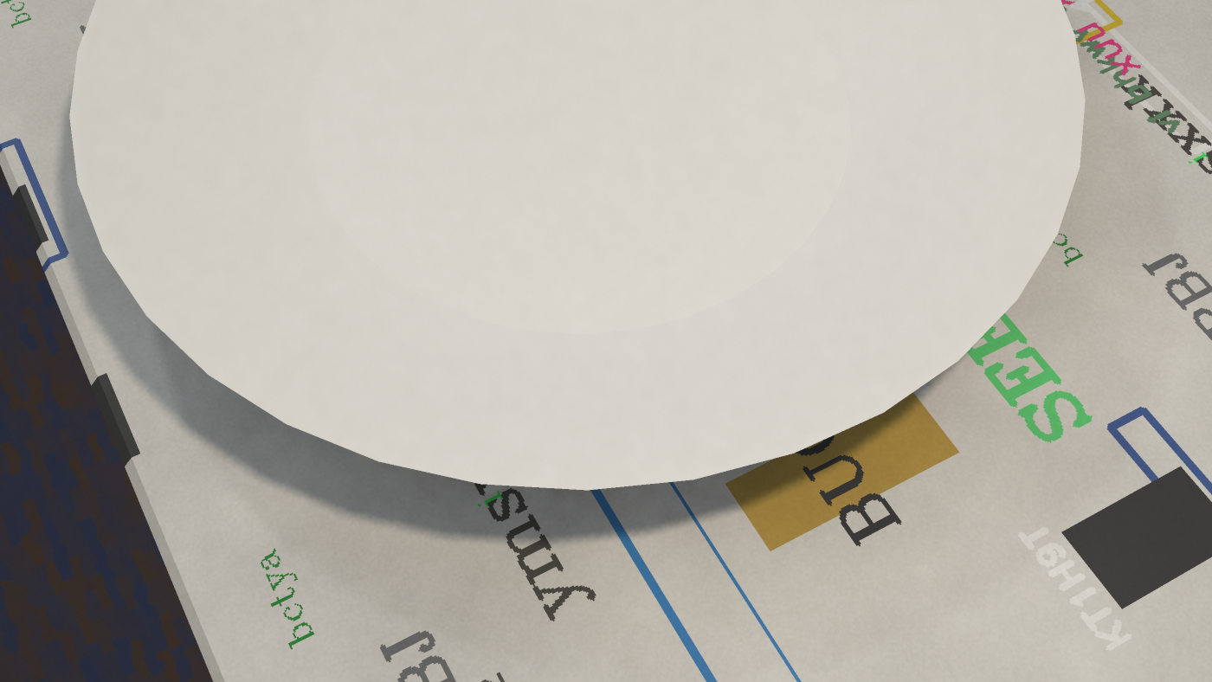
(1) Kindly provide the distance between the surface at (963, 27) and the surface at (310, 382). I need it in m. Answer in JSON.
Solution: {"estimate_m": 0.168}
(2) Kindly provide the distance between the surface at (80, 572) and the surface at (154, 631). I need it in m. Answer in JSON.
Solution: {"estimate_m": 0.093}
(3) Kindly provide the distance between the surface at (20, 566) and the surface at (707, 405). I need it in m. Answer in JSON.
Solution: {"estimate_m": 1.144}
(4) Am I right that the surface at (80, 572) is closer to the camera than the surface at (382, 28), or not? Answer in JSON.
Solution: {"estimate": false}
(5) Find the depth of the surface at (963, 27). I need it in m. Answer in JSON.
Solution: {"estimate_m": 0.322}
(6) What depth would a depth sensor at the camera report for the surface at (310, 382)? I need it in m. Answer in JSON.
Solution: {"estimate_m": 0.265}
